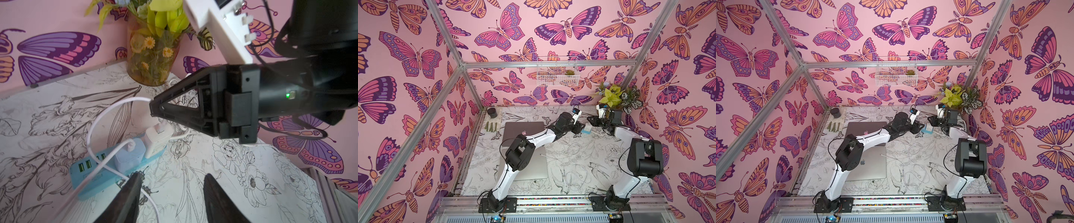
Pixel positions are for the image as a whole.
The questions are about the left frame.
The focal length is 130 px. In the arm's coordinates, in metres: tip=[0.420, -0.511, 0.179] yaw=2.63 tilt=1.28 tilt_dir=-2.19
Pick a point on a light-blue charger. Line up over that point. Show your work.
Light-blue charger: pixel (128, 156)
Where the gripper would land: (140, 215)
Gap right in the image ≈ -0.037 m
Gap up in the image ≈ 0.054 m
Image right, in the arm's axes = (cos(yaw), sin(yaw)) = (cos(2.63), sin(2.63)) = (-0.872, 0.490)
Image up, in the arm's axes = (-sin(yaw), cos(yaw)) = (-0.490, -0.872)
Move = gap right × image right + gap up × image up = -0.037 × (-0.872, 0.490) + 0.054 × (-0.490, -0.872) = (0.006, -0.065) m
Goal = tip + move = (0.420, -0.511) + (0.006, -0.065) = (0.426, -0.576) m
Distance to move = √(0.006² + (-0.065)²) = 0.065 m
Lined up already (within 0.02 m)? 0.065 ≥ 0.02, so no
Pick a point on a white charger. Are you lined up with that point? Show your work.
White charger: pixel (156, 138)
Where the gripper would land: (140, 215)
Gap right in the image ≈ -0.002 m
Gap up in the image ≈ 0.078 m
Image right, in the arm's axes = (cos(yaw), sin(yaw)) = (cos(2.63), sin(2.63)) = (-0.872, 0.490)
Image up, in the arm's axes = (-sin(yaw), cos(yaw)) = (-0.490, -0.872)
Move = gap right × image right + gap up × image up = -0.002 × (-0.872, 0.490) + 0.078 × (-0.490, -0.872) = (-0.036, -0.069) m
Goal = tip + move = (0.420, -0.511) + (-0.036, -0.069) = (0.384, -0.580) m
Distance to move = √((-0.036)² + (-0.069)²) = 0.078 m
Lined up (within 0.02 m)? 0.078 ≥ 0.02, so no
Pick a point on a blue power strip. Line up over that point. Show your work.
Blue power strip: pixel (98, 183)
Where the gripper would land: (140, 215)
Gap right in the image ≈ -0.072 m
Gap up in the image ≈ 0.028 m
Image right, in the arm's axes = (cos(yaw), sin(yaw)) = (cos(2.63), sin(2.63)) = (-0.872, 0.490)
Image up, in the arm's axes = (-sin(yaw), cos(yaw)) = (-0.490, -0.872)
Move = gap right × image right + gap up × image up = -0.072 × (-0.872, 0.490) + 0.028 × (-0.490, -0.872) = (0.049, -0.060) m
Goal = tip + move = (0.420, -0.511) + (0.049, -0.060) = (0.469, -0.571) m
Distance to move = √(0.049² + (-0.060)²) = 0.077 m
Lined up already (within 0.02 m)? 0.077 ≥ 0.02, so no
